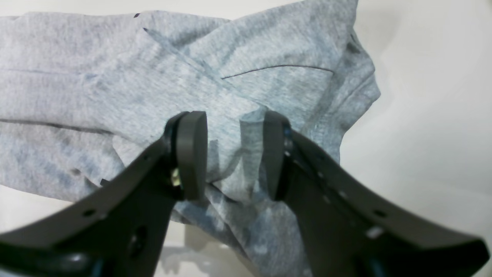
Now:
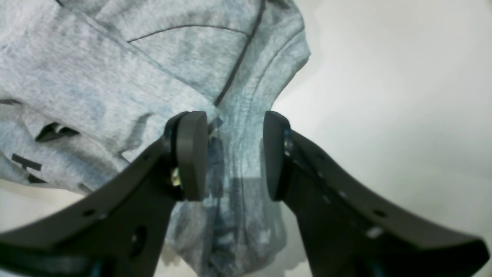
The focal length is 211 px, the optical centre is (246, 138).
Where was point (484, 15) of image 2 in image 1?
[471, 45]
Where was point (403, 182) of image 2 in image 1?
[403, 193]
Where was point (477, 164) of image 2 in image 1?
[469, 178]
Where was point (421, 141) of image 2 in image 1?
[418, 156]
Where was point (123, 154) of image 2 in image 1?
hidden
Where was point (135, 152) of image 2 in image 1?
hidden
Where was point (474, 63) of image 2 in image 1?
[464, 87]
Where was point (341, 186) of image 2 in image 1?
on the gripper
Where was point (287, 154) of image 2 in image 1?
on the gripper
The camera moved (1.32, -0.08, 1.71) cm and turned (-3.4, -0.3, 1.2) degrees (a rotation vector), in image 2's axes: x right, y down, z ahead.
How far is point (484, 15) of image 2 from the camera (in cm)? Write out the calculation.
Match in image 1: (471, 45)
Lens distortion: too large to triangulate
Depth: about 16.6 cm
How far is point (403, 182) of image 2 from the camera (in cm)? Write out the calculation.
Match in image 1: (403, 193)
Lens distortion: small
Corrected for the turn = (403, 193) rotated by (3.4, 0.3, -1.2) degrees = (404, 177)
Shift in y = 177 - 182 = -5 px, too small to triangulate
Depth: about 17.2 cm
